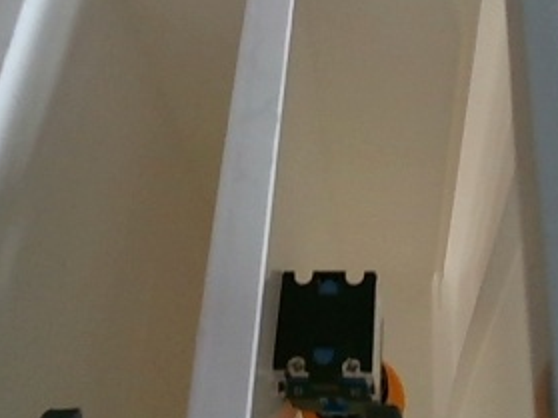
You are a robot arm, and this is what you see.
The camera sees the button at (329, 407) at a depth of 9.7 inches.
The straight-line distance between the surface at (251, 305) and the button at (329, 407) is 4.1 inches.
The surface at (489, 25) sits 9.7 inches from the camera.
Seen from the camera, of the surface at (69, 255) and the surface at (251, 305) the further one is the surface at (69, 255).
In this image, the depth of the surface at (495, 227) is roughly 10.3 inches.
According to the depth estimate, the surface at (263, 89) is 7.1 inches from the camera.
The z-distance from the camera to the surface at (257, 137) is 6.8 inches.
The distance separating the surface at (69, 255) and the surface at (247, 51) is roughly 3.2 inches.
